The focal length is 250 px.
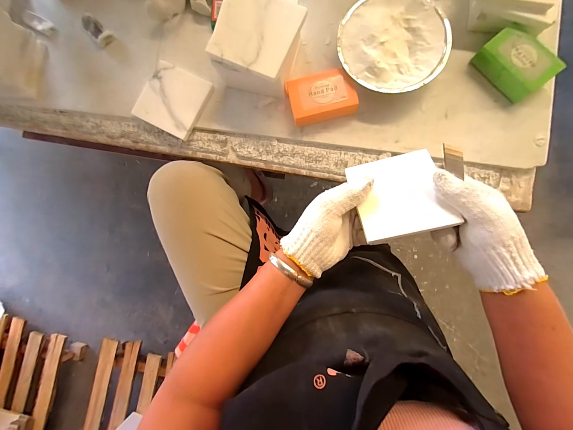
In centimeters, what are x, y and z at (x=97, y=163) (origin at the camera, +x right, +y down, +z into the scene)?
(-99.7, -27.2, 130.1)

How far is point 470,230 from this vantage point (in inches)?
10.15

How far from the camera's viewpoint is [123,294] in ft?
4.190

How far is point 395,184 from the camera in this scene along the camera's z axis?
0.295 metres

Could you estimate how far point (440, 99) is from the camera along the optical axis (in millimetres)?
368

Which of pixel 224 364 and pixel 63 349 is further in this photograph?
pixel 63 349

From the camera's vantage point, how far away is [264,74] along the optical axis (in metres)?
0.309

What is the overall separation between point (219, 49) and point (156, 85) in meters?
0.150

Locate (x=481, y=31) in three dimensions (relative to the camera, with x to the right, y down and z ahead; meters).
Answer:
(0.291, -0.273, 0.368)

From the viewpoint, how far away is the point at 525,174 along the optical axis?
0.367 meters

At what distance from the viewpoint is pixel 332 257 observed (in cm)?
29.1

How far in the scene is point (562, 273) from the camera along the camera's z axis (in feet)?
3.682

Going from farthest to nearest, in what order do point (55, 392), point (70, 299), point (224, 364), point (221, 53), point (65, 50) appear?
point (70, 299), point (55, 392), point (65, 50), point (221, 53), point (224, 364)

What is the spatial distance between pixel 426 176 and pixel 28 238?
1.931m

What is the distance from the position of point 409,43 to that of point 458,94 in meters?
0.104

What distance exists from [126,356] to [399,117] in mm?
1401

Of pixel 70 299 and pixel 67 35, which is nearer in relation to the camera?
pixel 67 35

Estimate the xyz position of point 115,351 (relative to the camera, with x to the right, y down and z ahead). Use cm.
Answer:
(-77.6, 62.2, 112.1)

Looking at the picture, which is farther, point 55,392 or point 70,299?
point 70,299

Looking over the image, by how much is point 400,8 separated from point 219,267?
0.455 meters

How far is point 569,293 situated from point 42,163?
2721mm

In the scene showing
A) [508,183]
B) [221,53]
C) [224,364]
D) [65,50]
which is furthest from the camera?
[65,50]

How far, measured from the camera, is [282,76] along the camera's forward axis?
37.8cm
